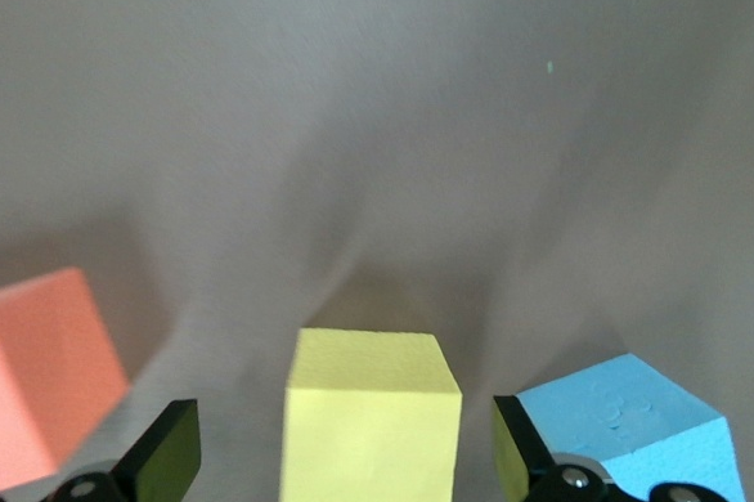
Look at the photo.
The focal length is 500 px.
### Which gripper-frame move puts the fingers right at the light blue block at pixel (616, 415) (meters)?
Right by 0.107 m, down by 0.021 m and forward by 0.033 m.

### Current distance from fingertips to the orange cube (meters)?
0.108 m.

### How far are the gripper fingertips from the yellow block at pixel (373, 397) (meters)?
0.012 m.

